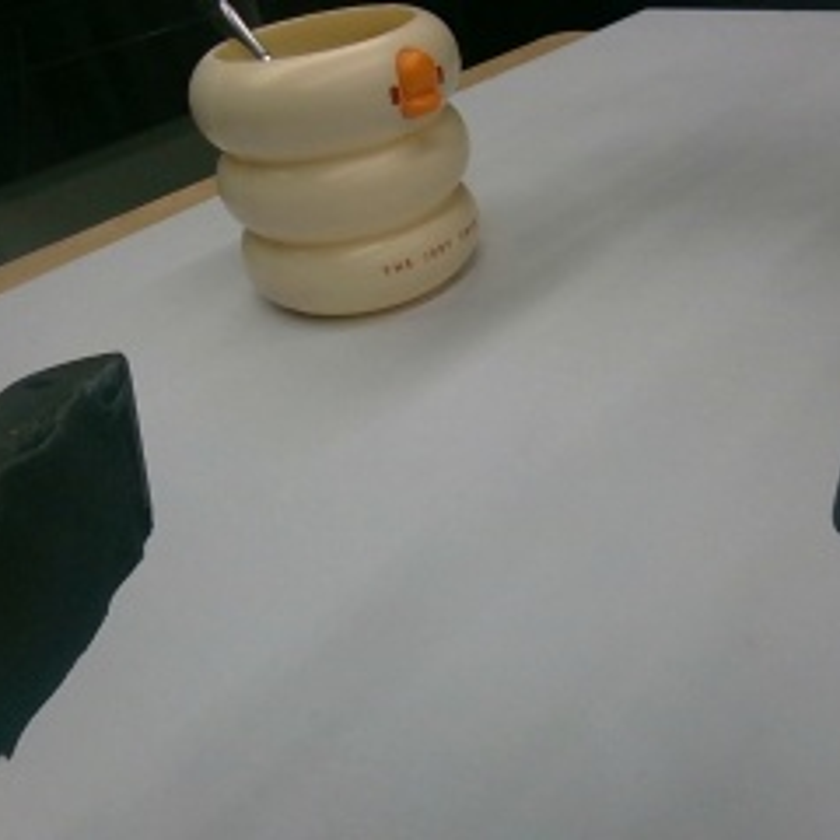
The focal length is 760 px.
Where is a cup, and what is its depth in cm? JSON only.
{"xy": [337, 159], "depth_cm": 26.6}
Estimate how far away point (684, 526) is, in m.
0.195
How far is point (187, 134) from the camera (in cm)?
179.0
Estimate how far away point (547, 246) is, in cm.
33.5
